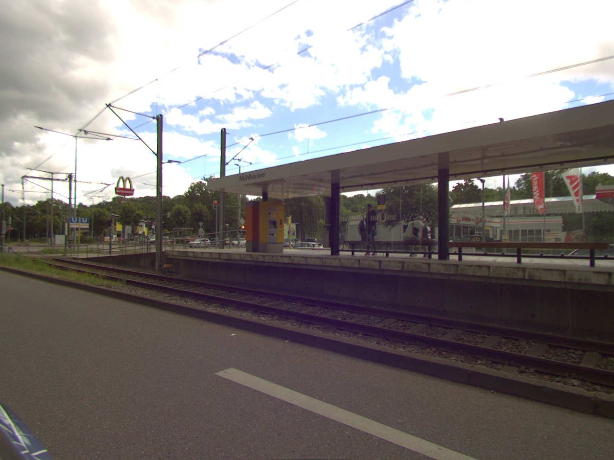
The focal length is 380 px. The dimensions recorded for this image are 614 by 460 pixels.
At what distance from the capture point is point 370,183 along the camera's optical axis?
1270 centimetres

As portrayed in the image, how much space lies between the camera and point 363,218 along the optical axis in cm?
1210

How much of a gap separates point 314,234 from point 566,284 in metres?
71.6

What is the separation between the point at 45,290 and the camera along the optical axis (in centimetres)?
1106

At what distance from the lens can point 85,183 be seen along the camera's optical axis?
40.7 m

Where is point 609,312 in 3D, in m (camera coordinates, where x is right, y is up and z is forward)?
(5.10, -1.35, 6.41)

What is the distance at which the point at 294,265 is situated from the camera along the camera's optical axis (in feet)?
35.4

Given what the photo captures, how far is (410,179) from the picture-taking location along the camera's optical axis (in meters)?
11.7

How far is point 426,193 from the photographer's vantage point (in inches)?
1183

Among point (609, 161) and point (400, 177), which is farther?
point (400, 177)

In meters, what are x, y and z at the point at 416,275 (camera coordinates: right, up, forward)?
(2.35, -0.94, 8.18)

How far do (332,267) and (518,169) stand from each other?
5.67 m

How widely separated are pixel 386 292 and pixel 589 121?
207 inches

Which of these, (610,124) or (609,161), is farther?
(609,161)

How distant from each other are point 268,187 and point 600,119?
952 centimetres

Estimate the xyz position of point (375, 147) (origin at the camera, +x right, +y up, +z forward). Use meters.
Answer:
(1.68, 1.98, 9.37)

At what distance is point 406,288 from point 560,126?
4.43 metres

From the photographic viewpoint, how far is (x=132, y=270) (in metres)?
20.0

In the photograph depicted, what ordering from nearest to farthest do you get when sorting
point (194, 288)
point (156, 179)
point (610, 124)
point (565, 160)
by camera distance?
1. point (610, 124)
2. point (565, 160)
3. point (194, 288)
4. point (156, 179)

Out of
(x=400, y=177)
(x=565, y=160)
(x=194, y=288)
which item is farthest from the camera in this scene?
(x=194, y=288)

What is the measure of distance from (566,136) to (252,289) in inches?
367

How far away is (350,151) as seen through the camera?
9.90 metres
